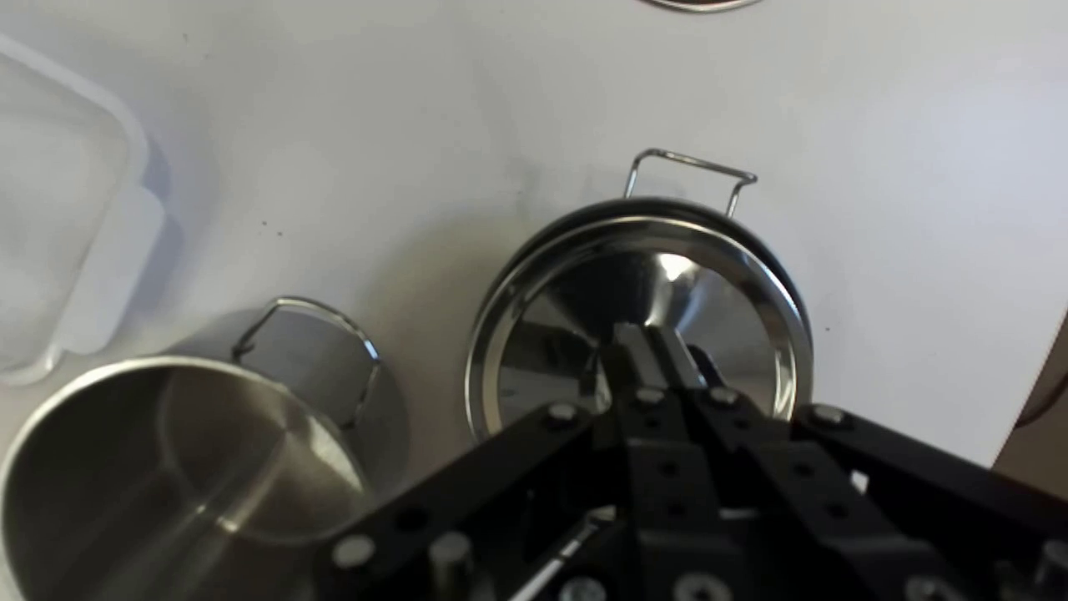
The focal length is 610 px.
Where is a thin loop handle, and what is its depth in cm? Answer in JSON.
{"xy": [747, 178], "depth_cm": 20.5}
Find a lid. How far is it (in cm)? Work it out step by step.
Pixel: (647, 261)
Edges: (478, 322), (801, 302)
Size in pixels = √((801 - 478)² + (322 - 302)²) = 324 px
Physical size ≈ 9.5 cm
Depth = focal length · physical size / size in pixels = 610 · 9.5 / 324 = 17.9 cm
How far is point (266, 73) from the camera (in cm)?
19.8
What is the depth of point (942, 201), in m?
0.207
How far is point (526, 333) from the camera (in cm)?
18.4
